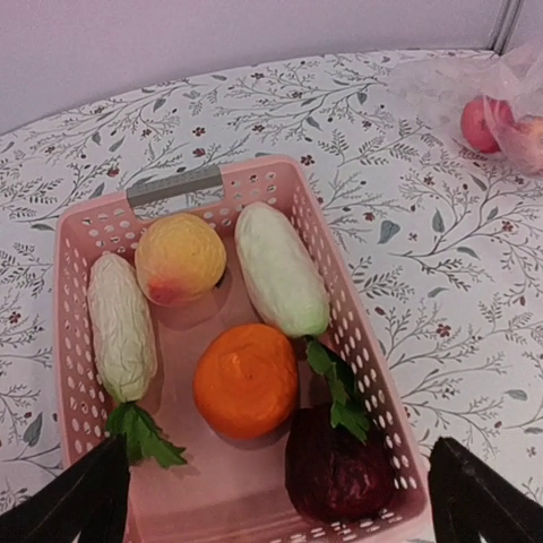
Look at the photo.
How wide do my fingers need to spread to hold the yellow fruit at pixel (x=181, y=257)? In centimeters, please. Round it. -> Approximately 7 cm.
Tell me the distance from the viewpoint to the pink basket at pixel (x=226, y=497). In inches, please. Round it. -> Approximately 10 in.
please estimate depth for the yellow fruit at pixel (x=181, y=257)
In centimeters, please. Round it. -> Approximately 28 cm.
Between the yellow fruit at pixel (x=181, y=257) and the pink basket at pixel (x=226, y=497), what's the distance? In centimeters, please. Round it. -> Approximately 18 cm.
